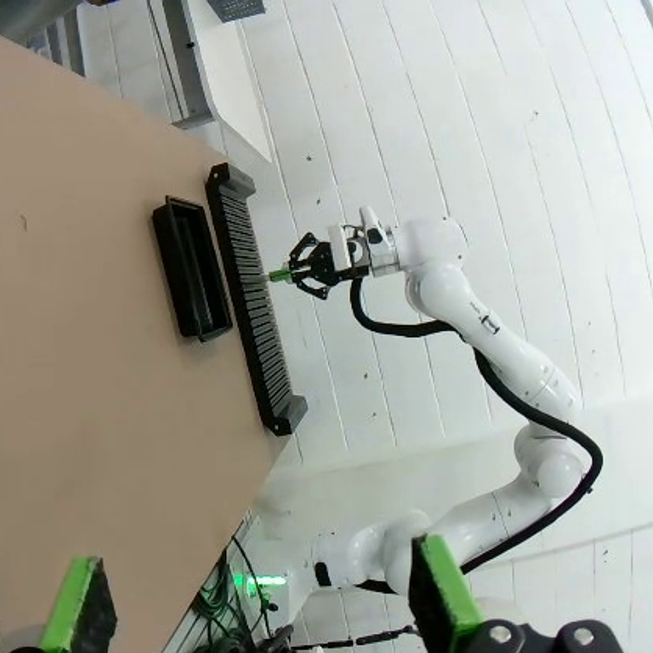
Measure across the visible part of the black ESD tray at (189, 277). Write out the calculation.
Physical span ~ 19.0 cm
Edge pixels: (175, 199), (209, 338)
Apparent span = sqrt((209 - 175)**2 + (338 - 199)**2) = 143 px
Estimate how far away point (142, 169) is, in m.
0.665
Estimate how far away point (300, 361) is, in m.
2.136
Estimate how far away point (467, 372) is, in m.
2.011
